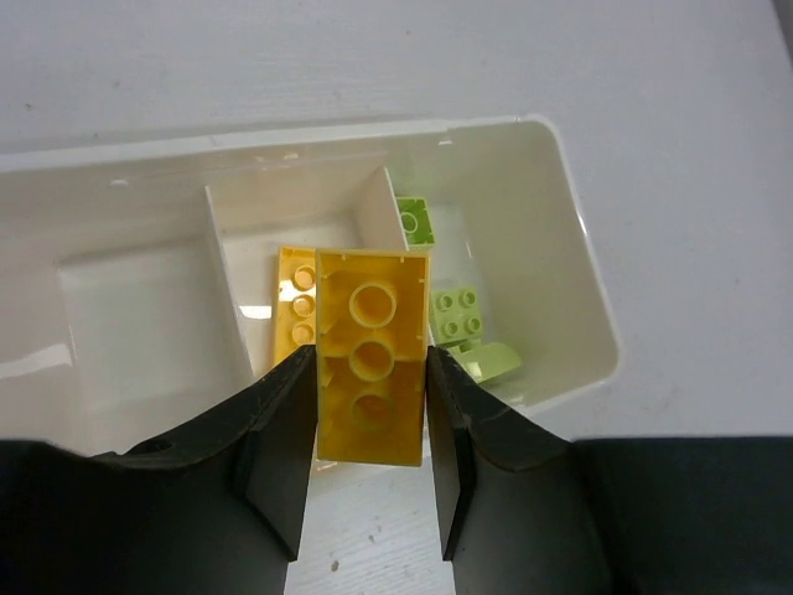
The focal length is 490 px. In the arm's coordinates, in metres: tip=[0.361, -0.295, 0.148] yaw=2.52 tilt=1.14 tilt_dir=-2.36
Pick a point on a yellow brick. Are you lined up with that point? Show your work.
Yellow brick: at (369, 360)
Going straight down, the gripper lands at: (380, 357)
Error right in the image ≈ -0.008 m
Error up in the image ≈ -0.003 m
Image right, in the arm's axes = (cos(yaw), sin(yaw)) = (cos(2.52), sin(2.52)) = (-0.813, 0.582)
Image up, in the arm's axes = (-sin(yaw), cos(yaw)) = (-0.582, -0.813)
Move = error right · image right + error up · image up = -0.008 · (-0.813, 0.582) + (-0.003) · (-0.582, -0.813) = (0.008, -0.002) m
New position = tip + move = (0.361, -0.295) + (0.008, -0.002) = (0.369, -0.297) m
Distance to move = √(0.008² + (-0.002)²) = 0.008 m
Lined up (within 0.02 m)? 0.008 < 0.02, so yes
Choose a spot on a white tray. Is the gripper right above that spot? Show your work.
White tray: at (582, 310)
Going straight down, the gripper lands at: (380, 357)
Error right in the image ≈ 0.131 m
Error up in the image ≈ 0.035 m
Image right, in the arm's axes = (cos(yaw), sin(yaw)) = (cos(2.52), sin(2.52)) = (-0.813, 0.582)
Image up, in the arm's axes = (-sin(yaw), cos(yaw)) = (-0.582, -0.813)
Move = error right · image right + error up · image up = 0.131 · (-0.813, 0.582) + 0.035 · (-0.582, -0.813) = (-0.127, 0.048) m
New position = tip + move = (0.361, -0.295) + (-0.127, 0.048) = (0.234, -0.247) m
Distance to move = √((-0.127)² + 0.048²) = 0.136 m
Lined up (within 0.02 m)? 0.136 ≥ 0.02, so no
